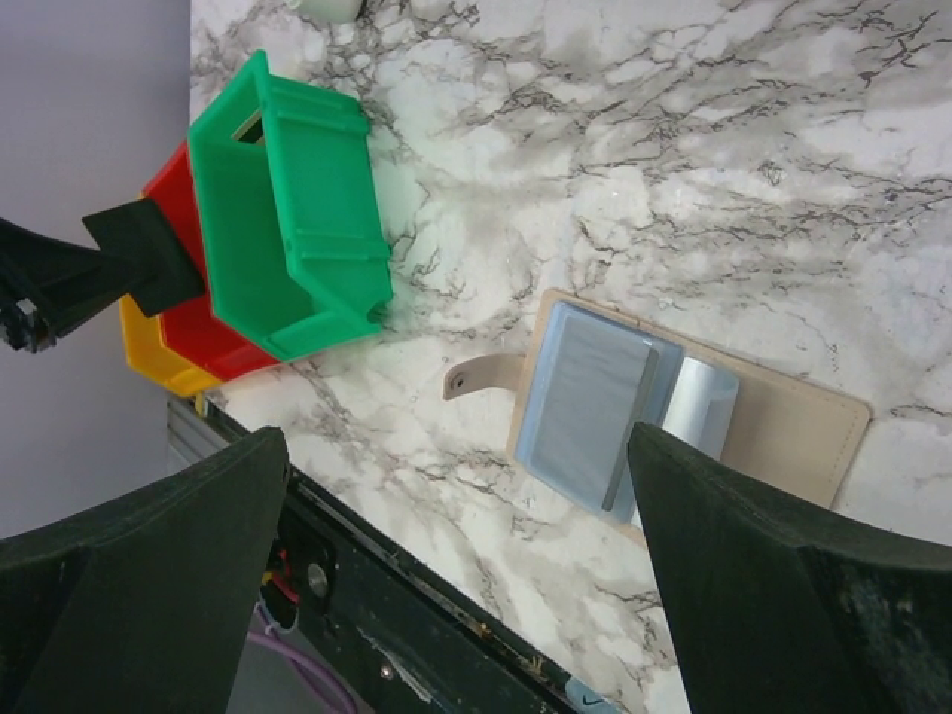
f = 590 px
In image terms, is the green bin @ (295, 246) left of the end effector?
Yes.
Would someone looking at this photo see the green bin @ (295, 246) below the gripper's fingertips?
No.
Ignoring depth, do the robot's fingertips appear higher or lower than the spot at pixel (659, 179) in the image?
The robot's fingertips are lower in the image.
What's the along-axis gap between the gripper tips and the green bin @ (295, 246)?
Counting only the direction the gripper points, the green bin @ (295, 246) is ahead of the jaw tips by 19 cm.
